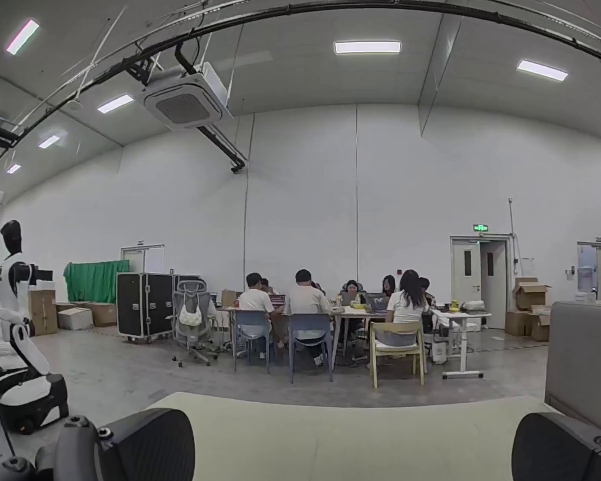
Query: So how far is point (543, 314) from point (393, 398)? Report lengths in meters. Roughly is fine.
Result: 3.79 meters
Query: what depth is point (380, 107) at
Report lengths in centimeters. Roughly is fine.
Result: 643 centimeters
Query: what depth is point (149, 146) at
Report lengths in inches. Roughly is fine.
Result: 307 inches
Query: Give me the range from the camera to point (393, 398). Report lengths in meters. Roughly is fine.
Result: 2.29 meters
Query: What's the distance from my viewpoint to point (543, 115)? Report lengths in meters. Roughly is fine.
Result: 5.23 meters
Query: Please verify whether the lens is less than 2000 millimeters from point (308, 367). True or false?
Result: false
